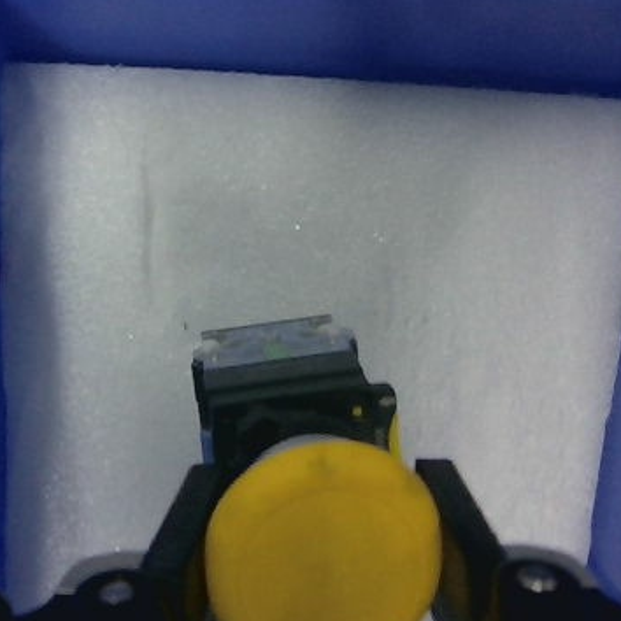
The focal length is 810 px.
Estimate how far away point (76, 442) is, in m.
0.222
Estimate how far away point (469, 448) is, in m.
0.227
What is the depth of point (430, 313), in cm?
22.1
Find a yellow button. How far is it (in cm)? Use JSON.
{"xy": [323, 546], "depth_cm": 12.7}
